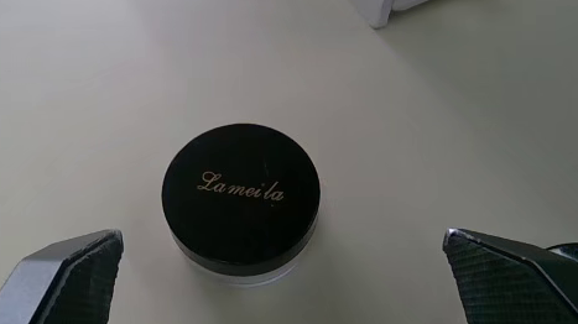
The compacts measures 5.0 cm across.
